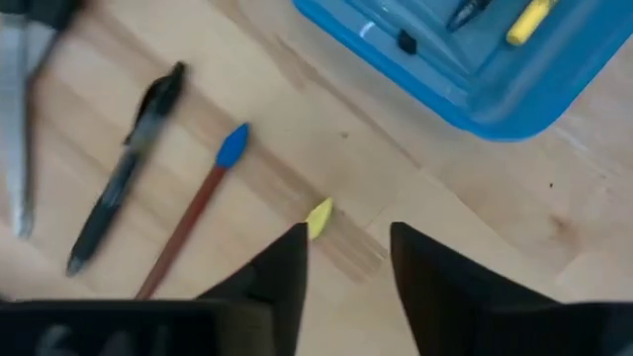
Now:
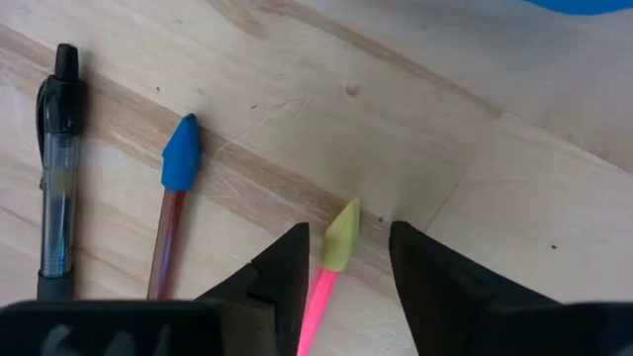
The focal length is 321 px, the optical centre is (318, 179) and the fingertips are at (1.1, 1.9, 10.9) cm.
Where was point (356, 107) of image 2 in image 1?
[344, 144]
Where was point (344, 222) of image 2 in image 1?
[325, 207]
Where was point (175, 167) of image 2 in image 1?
[228, 152]
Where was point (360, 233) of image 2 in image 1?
[330, 218]
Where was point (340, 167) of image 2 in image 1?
[326, 176]
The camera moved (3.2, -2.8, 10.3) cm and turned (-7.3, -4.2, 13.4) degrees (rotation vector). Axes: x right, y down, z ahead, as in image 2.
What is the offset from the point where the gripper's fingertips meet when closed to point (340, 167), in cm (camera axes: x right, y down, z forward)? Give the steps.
Same point in image 1: (326, 176)
Lens distortion: small
With the camera's turn undone = (326, 176) rotated by (7.3, 4.2, -13.4) degrees = (344, 131)
Disparity in y = 131 - 167 = -36 px
Pixels from centre = 131 - 179 = -48 px
Depth = (focal length · move down - pixels from centre · move ahead) / disparity = (321 · (-2.8) - (-48) · 10.3) / (-36) = (-898.8 - (-494.4)) / (-36) = -404.4 / (-36) = 11.2 cm
Right of the camera = (x - centre x) · depth / focal length = (340 - 318) · 11.2 / 321 = 0.8 cm
Down from the camera = (y - centre y) · depth / focal length = (167 - 179) · 11.2 / 321 = -0.4 cm
Offset = (right, down, depth) - fingertips = (0.8, -0.4, 11.2) - (1.1, 1.9, 10.9) = (-0.3, -2.3, 0.3) cm
If I closed now, would that point be between the fingertips? no
